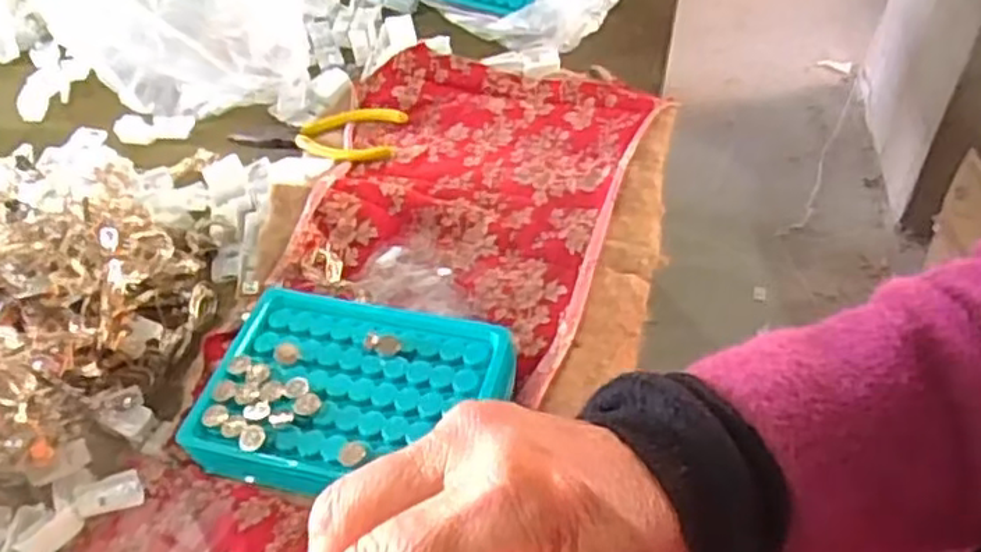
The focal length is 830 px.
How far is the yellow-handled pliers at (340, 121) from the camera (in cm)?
56.1
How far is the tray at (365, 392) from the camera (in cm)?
39.4
